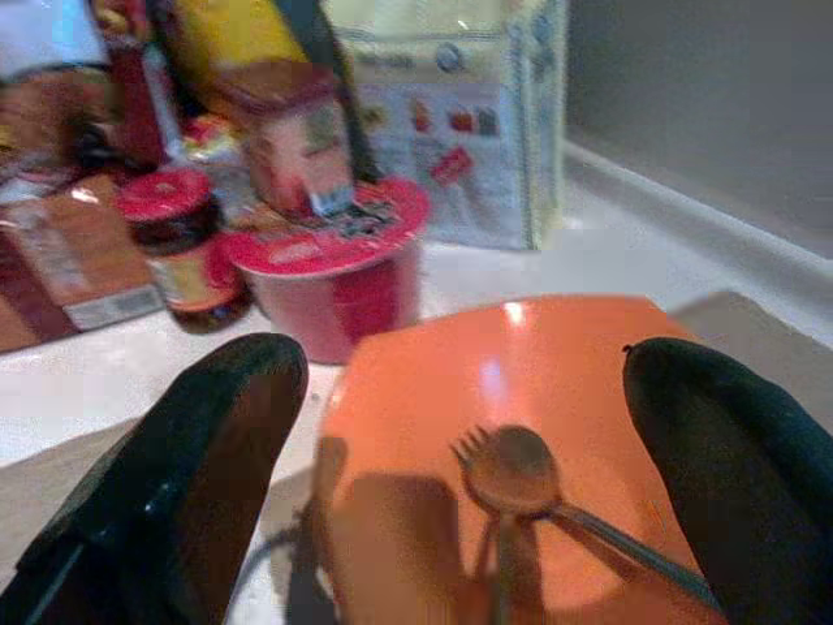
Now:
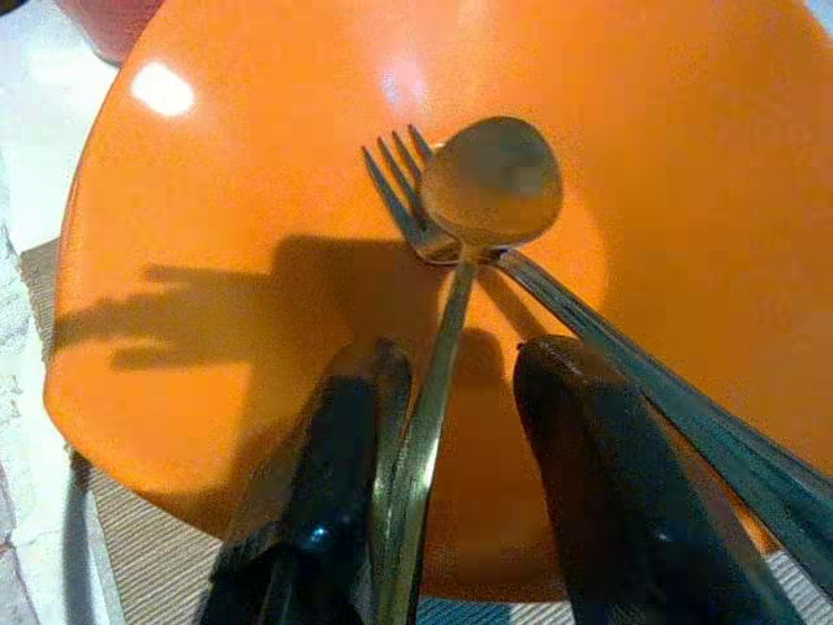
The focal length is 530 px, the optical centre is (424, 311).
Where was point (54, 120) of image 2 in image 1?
hidden
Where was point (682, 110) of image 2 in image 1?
hidden
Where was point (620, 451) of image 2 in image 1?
on the gripper
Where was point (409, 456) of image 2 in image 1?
out of view
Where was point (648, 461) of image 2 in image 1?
on the gripper
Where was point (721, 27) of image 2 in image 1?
hidden
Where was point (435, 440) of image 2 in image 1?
out of view
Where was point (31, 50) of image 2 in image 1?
hidden
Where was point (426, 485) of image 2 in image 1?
out of view
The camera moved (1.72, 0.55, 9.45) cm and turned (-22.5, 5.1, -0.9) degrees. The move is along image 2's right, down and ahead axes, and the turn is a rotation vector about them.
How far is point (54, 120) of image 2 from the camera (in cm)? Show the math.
Same point in image 1: hidden, so can't triangulate
Depth by eye ~ 23.2 cm
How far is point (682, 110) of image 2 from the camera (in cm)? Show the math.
Same point in image 1: hidden, so can't triangulate
Depth by eye ~ 15.5 cm
